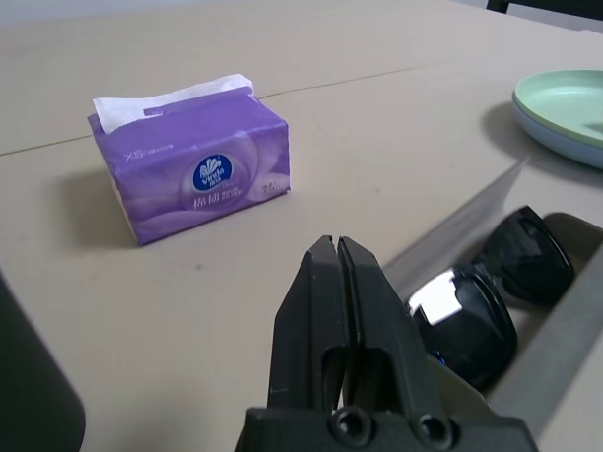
Is the point at (332,34) nearer to the camera than the point at (469,225), or the other way round?
the point at (469,225)

The point at (297,379) or the point at (188,115), farther from camera?
the point at (188,115)

Range to the point at (592,433)? [inches]
6.7 inches

Guess how far the point at (92,19) is from the lens. [inches]
29.1 inches

Estimate how far from the lens the point at (35,388) is. [inches]
5.2 inches

